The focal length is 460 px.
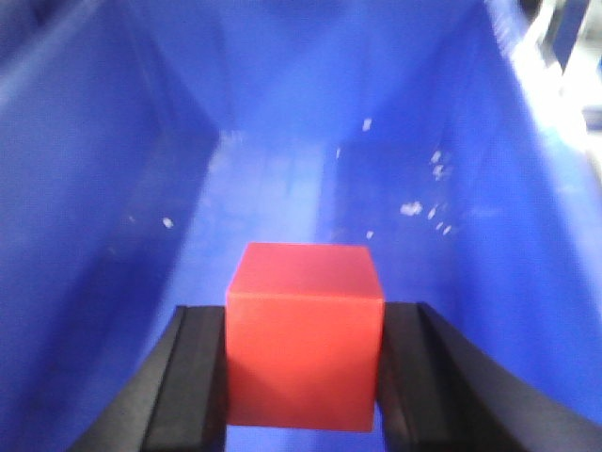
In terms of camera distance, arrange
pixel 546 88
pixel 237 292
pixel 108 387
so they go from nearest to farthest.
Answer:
pixel 237 292
pixel 546 88
pixel 108 387

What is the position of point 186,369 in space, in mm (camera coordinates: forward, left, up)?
(89, 22, -30)

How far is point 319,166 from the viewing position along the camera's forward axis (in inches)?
19.16

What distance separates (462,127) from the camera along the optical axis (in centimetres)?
42.5

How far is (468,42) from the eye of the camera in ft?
1.352

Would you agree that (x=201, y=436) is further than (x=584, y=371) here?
No

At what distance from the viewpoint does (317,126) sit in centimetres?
50.2

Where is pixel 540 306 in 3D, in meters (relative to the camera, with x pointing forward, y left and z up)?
(0.250, -0.127, -0.051)

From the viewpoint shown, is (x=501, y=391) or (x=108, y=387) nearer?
(x=501, y=391)

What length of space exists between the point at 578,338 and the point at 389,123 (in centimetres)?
32.0

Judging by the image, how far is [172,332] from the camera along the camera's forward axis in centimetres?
10.0

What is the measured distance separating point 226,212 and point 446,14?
265 millimetres

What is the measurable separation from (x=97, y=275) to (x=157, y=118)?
19.1 cm

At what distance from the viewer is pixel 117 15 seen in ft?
1.375

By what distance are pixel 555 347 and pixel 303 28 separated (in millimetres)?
329

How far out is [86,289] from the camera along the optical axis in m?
0.390

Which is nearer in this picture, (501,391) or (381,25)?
(501,391)

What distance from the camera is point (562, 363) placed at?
22.1 centimetres

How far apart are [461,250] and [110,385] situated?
298mm

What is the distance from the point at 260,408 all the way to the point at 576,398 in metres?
0.170

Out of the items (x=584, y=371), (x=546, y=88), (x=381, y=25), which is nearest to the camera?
(x=584, y=371)

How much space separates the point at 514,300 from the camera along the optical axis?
0.287 m

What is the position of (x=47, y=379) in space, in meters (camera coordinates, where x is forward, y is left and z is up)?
(0.340, 0.183, -0.122)
